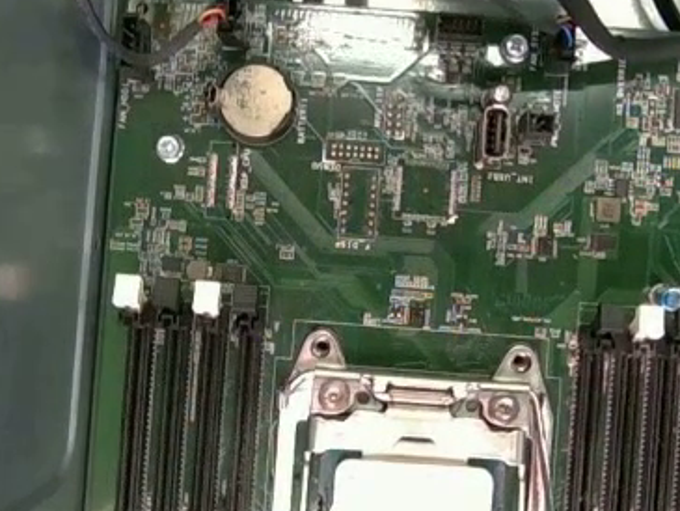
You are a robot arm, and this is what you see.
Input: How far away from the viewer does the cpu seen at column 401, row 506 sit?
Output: approximately 19.5 cm
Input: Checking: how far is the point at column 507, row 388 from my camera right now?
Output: approximately 19.9 cm
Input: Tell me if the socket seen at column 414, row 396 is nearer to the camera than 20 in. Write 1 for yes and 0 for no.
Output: 1
